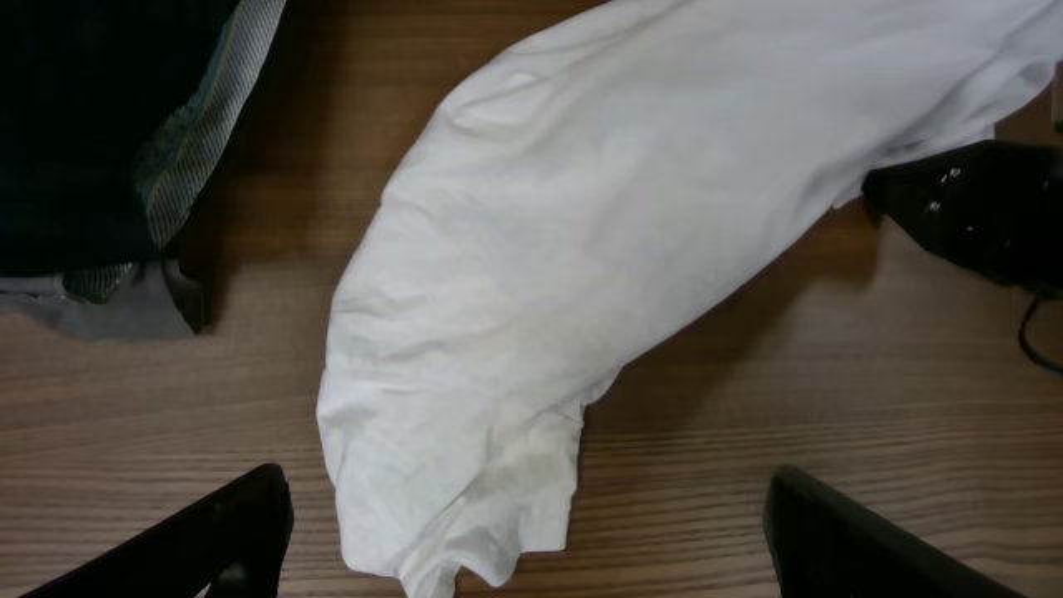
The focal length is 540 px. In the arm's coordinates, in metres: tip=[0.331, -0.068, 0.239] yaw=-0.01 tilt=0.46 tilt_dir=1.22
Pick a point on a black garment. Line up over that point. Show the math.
Black garment: pixel (105, 58)
Going straight down, the gripper lands at: (467, 345)
Offset right in the picture ≈ -0.158 m
Offset up in the picture ≈ 0.130 m
Picture right, in the arm's axes = (cos(yaw), sin(yaw)) = (cos(-0.01), sin(-0.01)) = (1.000, -0.010)
Picture up, in the arm's axes = (-sin(yaw), cos(yaw)) = (0.010, 1.000)
Move = offset right × picture right + offset up × picture up = -0.158 × (1.000, -0.010) + 0.130 × (0.010, 1.000) = (-0.157, 0.132) m
New position = tip + move = (0.331, -0.068) + (-0.157, 0.132) = (0.174, 0.064) m
Distance to move = √((-0.157)² + 0.132²) = 0.205 m
Lined up before the move (within 0.02 m)? 0.205 ≥ 0.02, so no
